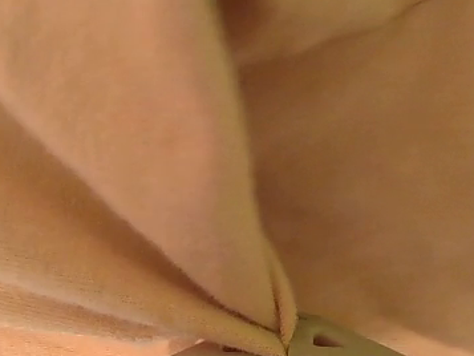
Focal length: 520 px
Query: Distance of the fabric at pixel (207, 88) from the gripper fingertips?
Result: Approximately 0.047 metres.
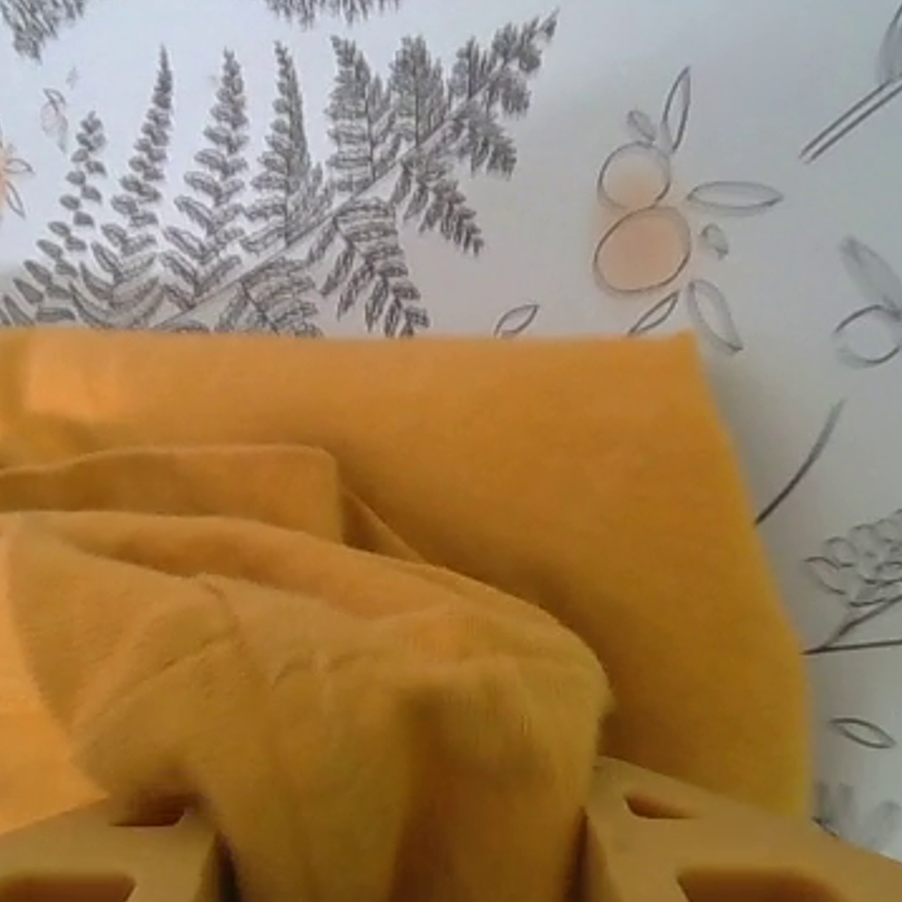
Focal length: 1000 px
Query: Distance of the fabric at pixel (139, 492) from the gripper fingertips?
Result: Approximately 0.072 metres.
